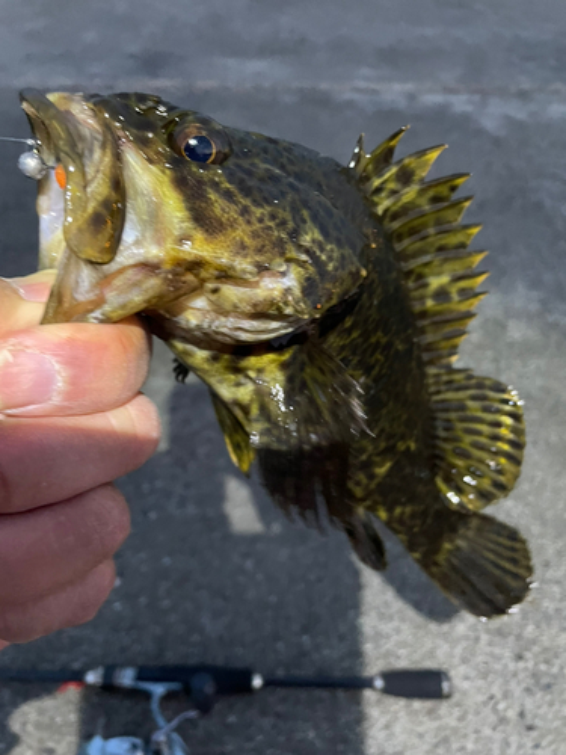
Input: Length of the rod grip at (415, 683) (longest side)? Answer in inches. No need to be exact. Use a full sentence.
Output: The actual length of the rod grip at (415, 683) is close to 2 inches.
Input: How far does the camera sit from the rod grip at (415, 683)? Answer in inches. No need to be exact. Use a full sentence.
Output: The rod grip at (415, 683) sits 24 inches from the camera.
Input: Compared to 0.3 inches, is the rod grip at (415, 683) wider? True or false?
Output: true
